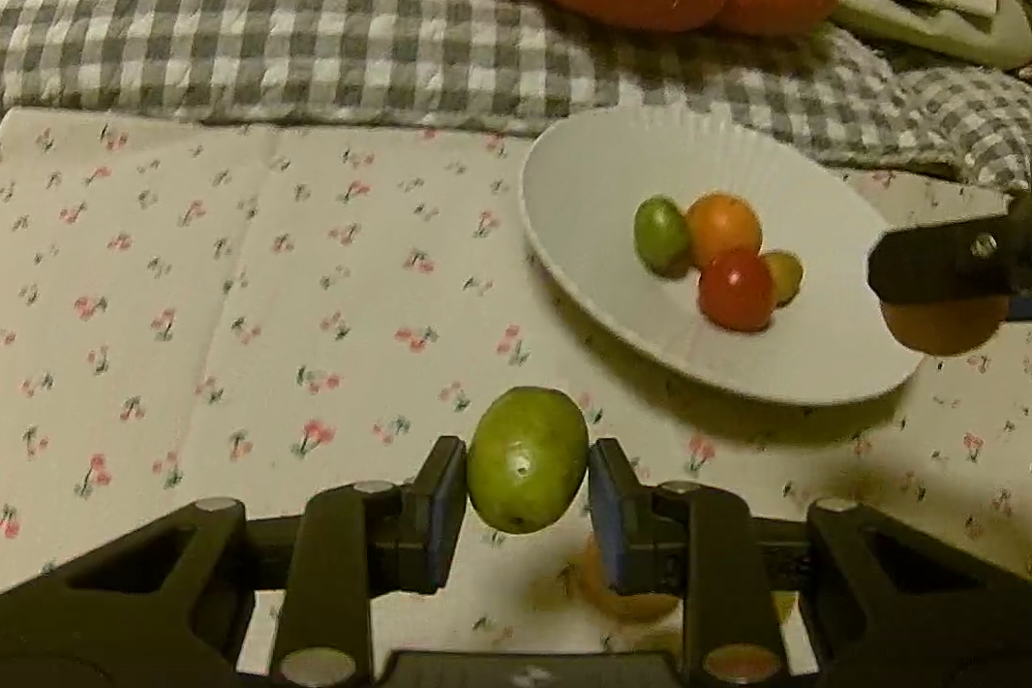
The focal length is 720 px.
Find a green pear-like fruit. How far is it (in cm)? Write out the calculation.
Location: (530, 436)
Endpoints: (520, 533), (534, 386)
Apparent span = √((534 − 520)² + (533 − 386)²) = 148 px
Real span ≈ 3.2 cm
Depth = focal length × real span / apparent span = 720 × 3.2 / 148 = 15.6 cm
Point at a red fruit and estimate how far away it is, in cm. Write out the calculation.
Location: (734, 287)
Endpoints: (736, 248), (736, 330)
Apparent span = 330 − 248 = 82 px
Real span ≈ 3.8 cm
Depth = focal length × real span / apparent span = 720 × 3.8 / 82 = 33.4 cm
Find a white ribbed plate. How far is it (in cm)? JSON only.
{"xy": [826, 349], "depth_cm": 31.3}
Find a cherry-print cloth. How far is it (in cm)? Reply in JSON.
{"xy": [148, 318], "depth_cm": 28.6}
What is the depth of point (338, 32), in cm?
40.5
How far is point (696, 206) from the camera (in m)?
0.354
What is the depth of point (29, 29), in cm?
36.3
